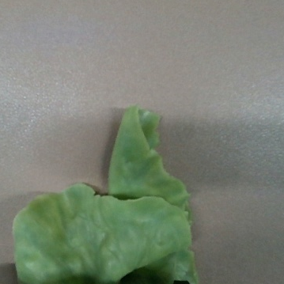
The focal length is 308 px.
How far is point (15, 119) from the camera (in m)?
0.148
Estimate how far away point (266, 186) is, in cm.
14.9
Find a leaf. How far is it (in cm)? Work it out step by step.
Position in the image: (104, 262)
Edges: (13, 236), (190, 236)
Apparent size = 190 - 13 = 177 px
Actual size ~ 8.0 cm
Distance from the camera = focal length * actual size / apparent size = 308 * 8.0 / 177 = 13.9 cm
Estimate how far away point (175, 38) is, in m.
0.140
